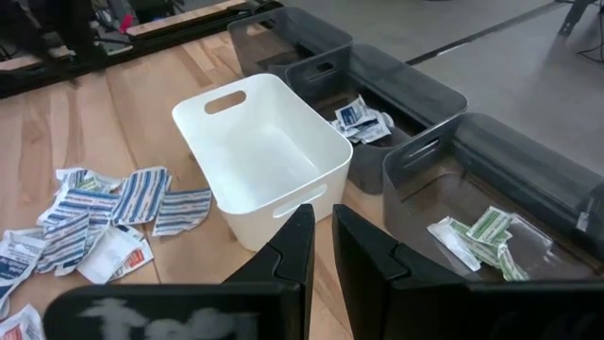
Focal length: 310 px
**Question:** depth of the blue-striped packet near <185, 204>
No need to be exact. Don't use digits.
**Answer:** fourteen inches

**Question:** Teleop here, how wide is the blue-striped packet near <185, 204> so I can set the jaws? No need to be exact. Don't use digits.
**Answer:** two inches

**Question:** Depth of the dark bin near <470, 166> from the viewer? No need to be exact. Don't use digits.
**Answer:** fourteen inches

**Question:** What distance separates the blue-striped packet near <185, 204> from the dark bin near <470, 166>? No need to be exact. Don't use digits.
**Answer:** thirteen inches

